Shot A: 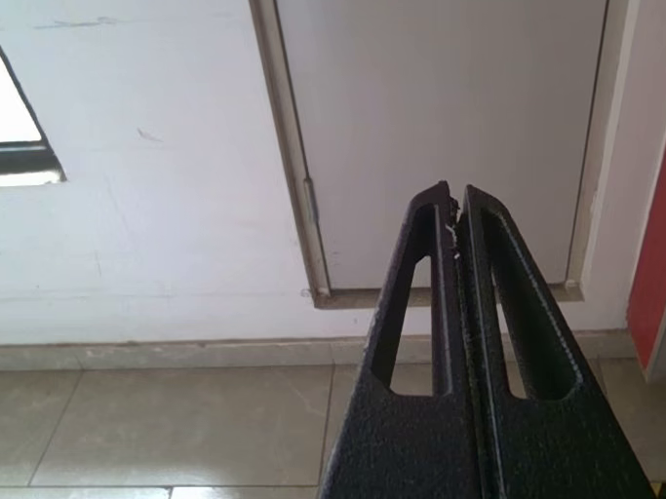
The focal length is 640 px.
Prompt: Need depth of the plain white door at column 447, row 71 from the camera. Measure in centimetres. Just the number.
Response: 102

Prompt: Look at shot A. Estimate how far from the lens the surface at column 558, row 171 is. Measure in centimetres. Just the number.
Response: 112

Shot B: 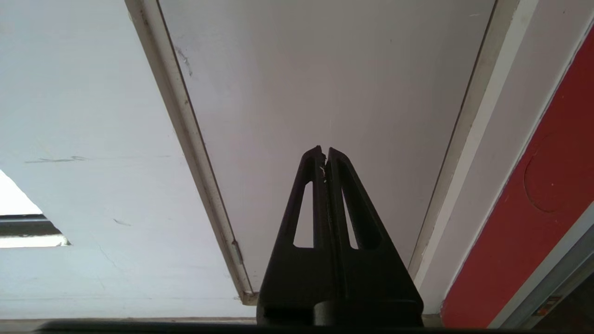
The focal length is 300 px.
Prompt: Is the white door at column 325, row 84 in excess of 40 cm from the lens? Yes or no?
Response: yes

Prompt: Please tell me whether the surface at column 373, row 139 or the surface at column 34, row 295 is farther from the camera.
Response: surface at column 34, row 295

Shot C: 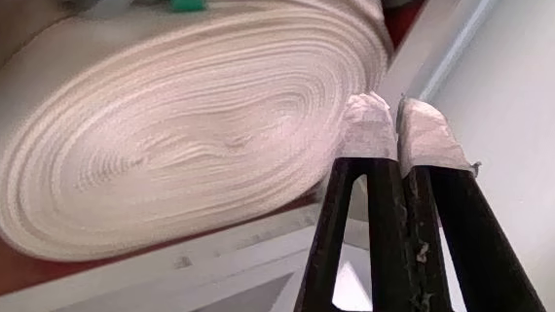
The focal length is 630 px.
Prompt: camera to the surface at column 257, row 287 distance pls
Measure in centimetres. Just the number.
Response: 57

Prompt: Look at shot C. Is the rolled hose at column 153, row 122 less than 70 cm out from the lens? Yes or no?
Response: yes

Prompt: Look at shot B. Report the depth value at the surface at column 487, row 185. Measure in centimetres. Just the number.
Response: 64

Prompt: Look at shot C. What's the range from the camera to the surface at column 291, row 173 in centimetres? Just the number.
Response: 51

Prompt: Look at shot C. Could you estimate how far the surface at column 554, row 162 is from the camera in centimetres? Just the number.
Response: 43

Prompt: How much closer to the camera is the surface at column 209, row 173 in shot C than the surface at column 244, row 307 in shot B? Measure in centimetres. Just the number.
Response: 58

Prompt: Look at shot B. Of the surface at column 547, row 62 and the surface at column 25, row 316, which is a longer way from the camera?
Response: surface at column 25, row 316

